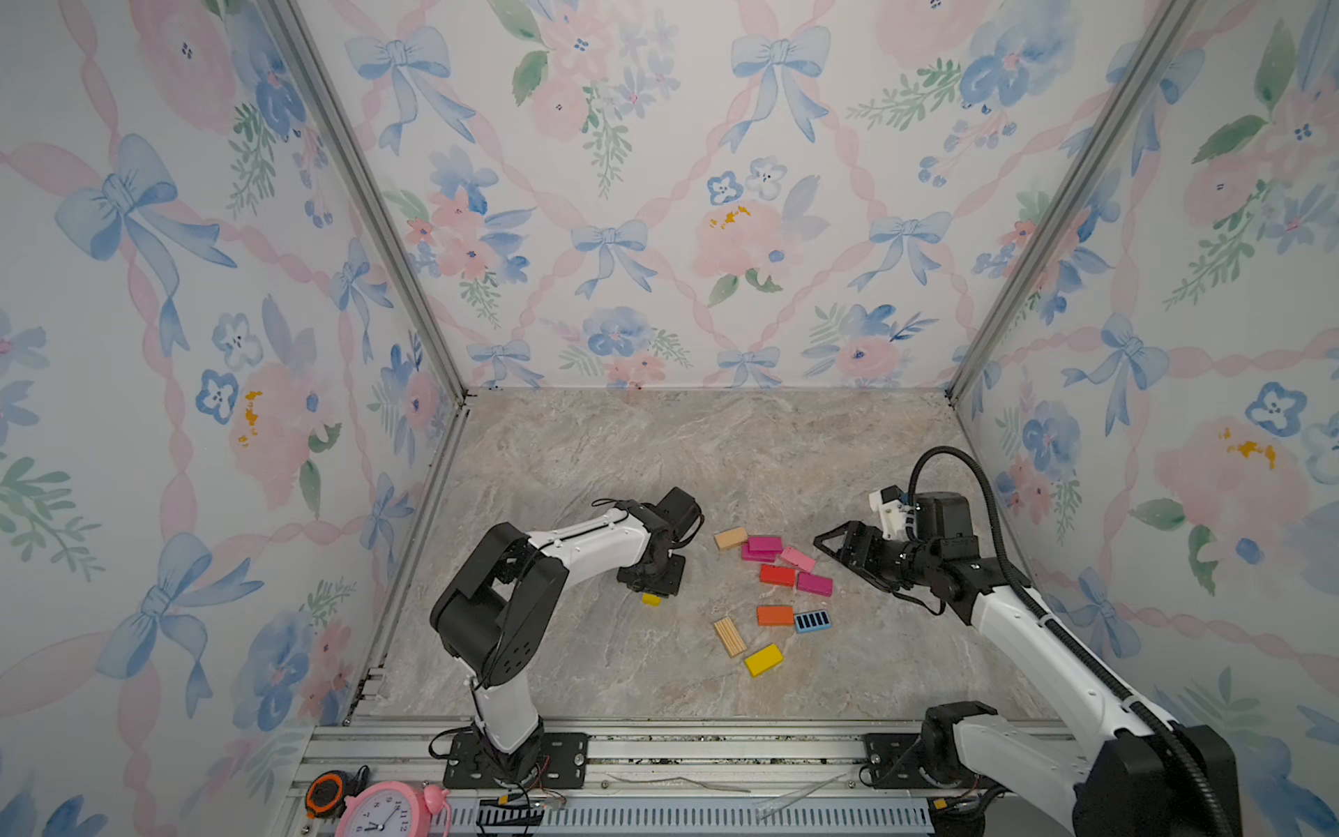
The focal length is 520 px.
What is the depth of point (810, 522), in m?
1.020
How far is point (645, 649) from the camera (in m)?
0.863
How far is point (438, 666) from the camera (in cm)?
84.8
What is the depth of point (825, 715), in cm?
80.2
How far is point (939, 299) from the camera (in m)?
1.084
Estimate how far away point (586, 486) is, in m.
1.069
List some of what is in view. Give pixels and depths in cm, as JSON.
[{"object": "magenta block on pile", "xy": [766, 548], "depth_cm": 96.3}, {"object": "red block", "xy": [773, 574], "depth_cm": 94.6}, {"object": "magenta block flat", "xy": [807, 581], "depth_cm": 93.5}, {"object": "tan wooden block", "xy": [728, 538], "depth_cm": 98.6}, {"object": "striped natural wood block", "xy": [731, 639], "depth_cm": 86.1}, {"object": "yellow block", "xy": [771, 656], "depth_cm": 85.2}]
